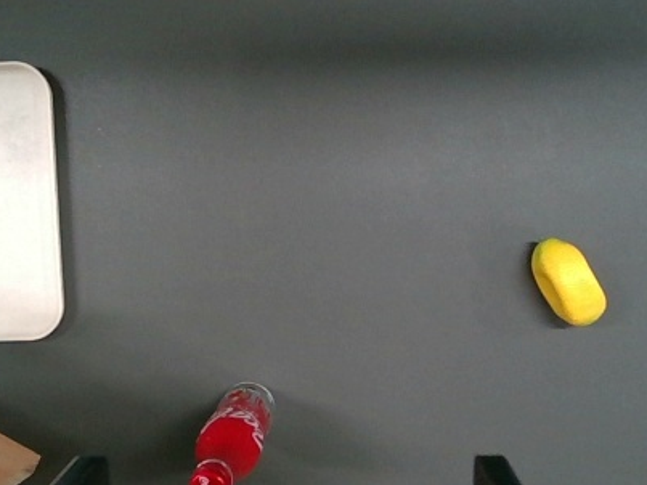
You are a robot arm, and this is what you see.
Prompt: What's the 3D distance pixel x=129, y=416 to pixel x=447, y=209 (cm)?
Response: ~37.4 cm

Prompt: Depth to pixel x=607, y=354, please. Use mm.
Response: I'd estimate 598 mm.

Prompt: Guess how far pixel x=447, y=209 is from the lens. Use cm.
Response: Depth: 59.5 cm.

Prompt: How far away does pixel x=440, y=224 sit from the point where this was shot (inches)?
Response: Estimated at 23.5 in.

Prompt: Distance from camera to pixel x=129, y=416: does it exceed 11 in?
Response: Yes.

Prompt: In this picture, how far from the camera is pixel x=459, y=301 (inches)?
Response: About 23.6 in.

